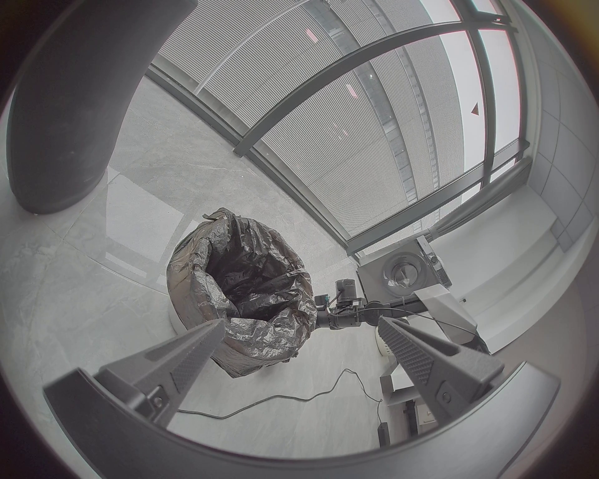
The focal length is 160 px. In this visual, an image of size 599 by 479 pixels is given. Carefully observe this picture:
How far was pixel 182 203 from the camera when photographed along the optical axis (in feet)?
1.40

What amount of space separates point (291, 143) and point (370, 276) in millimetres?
1426

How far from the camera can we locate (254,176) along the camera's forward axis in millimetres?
885

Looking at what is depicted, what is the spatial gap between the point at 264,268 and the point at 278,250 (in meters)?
0.04

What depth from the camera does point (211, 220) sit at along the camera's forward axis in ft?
0.73

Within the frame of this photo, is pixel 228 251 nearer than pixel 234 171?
Yes

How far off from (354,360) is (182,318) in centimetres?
99.0

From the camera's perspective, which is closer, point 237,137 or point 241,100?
point 241,100

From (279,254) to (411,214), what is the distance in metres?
1.66

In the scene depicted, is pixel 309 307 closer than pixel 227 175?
Yes

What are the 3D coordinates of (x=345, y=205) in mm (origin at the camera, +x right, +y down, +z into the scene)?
(411, -320, 1406)

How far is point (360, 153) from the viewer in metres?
1.03

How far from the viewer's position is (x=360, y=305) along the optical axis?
0.37 meters

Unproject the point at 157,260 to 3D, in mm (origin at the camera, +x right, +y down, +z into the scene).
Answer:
(-339, 46, 306)

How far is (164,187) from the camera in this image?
389 mm

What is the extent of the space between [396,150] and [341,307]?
4.031 ft

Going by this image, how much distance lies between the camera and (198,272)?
15.8 cm

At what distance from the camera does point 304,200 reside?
1.26 meters

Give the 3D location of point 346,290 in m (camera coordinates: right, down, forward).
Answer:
(0.118, 0.126, 0.394)

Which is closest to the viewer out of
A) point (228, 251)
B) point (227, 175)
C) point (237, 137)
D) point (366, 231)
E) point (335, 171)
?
point (228, 251)

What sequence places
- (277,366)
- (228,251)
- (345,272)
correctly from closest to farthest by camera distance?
(228,251) → (277,366) → (345,272)

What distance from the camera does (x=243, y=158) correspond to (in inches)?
34.80

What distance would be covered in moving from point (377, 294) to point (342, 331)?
79.4 centimetres
